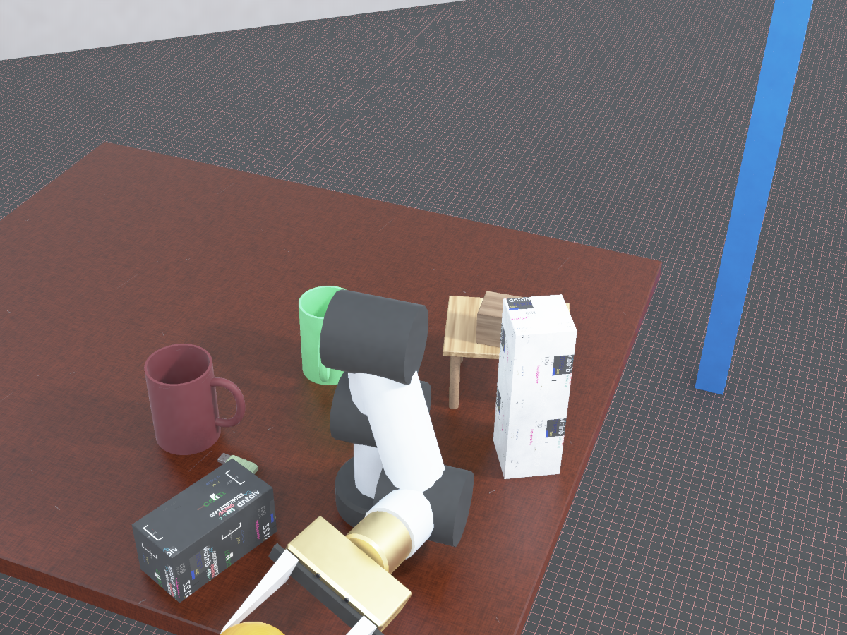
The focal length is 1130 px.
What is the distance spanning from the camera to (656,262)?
1.650m

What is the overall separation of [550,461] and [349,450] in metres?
0.235

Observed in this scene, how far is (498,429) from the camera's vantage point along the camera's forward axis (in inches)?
51.16

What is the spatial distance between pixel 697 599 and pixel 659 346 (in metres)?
0.765

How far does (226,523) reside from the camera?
1143 millimetres

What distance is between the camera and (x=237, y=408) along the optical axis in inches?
51.06

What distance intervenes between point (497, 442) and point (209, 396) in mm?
335

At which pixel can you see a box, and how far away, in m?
(533, 384), 1.208 m

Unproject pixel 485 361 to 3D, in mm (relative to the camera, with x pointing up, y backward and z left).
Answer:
(-57, -1459, -80)

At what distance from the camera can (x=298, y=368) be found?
1.442 m

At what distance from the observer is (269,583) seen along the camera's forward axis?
989 millimetres

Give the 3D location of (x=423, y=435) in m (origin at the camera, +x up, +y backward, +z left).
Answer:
(-0.116, -1.112, 0.000)

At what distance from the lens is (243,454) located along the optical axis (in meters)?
1.314

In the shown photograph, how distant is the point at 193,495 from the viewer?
1.166 meters

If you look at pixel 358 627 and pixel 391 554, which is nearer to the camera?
pixel 358 627

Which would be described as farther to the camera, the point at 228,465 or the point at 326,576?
the point at 228,465

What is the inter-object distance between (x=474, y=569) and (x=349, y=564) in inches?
7.53
